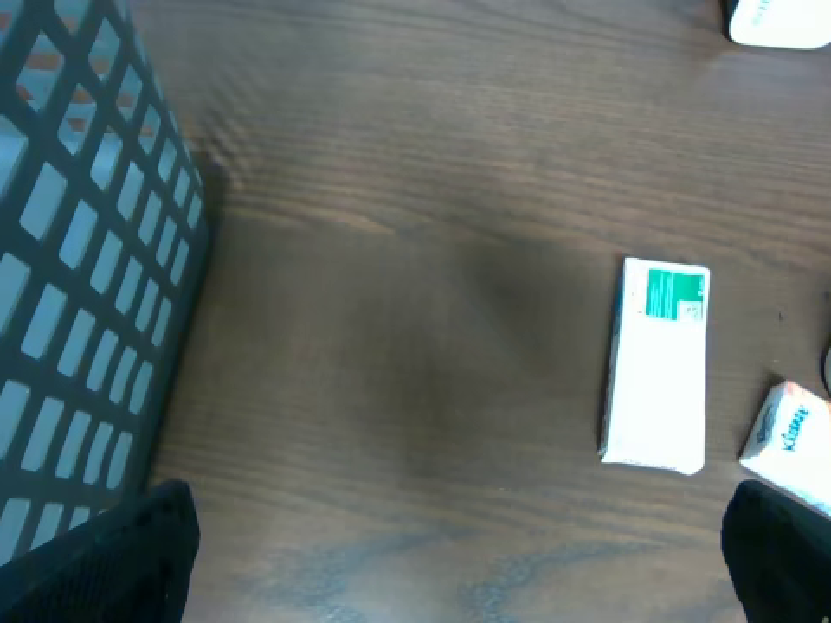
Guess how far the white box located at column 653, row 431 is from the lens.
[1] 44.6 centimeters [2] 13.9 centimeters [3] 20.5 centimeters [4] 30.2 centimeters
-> [4]
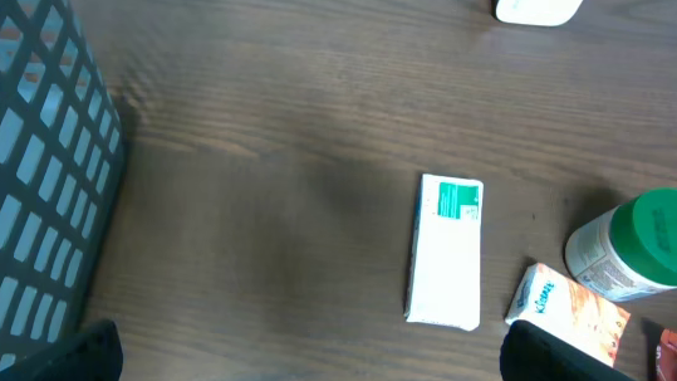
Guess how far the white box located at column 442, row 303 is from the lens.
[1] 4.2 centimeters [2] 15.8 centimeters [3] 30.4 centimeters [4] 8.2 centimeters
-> [3]
